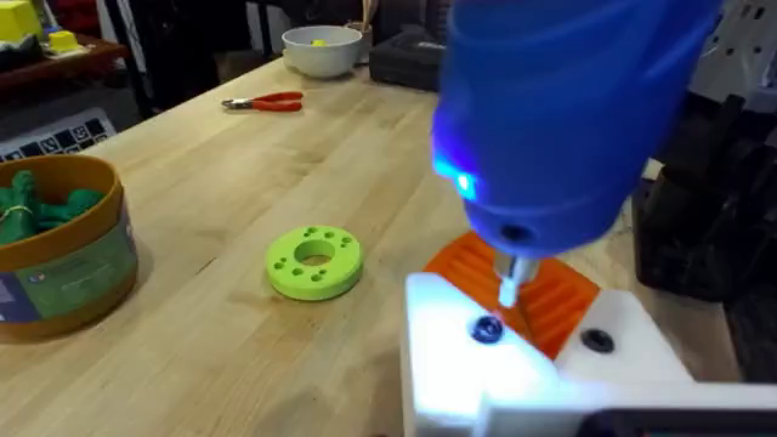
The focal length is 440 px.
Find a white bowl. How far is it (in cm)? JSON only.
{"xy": [323, 49], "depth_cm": 78.2}
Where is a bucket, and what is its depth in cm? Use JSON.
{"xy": [84, 273], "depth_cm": 33.3}
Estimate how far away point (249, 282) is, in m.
0.40
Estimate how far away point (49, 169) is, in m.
0.39
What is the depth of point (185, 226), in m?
0.47
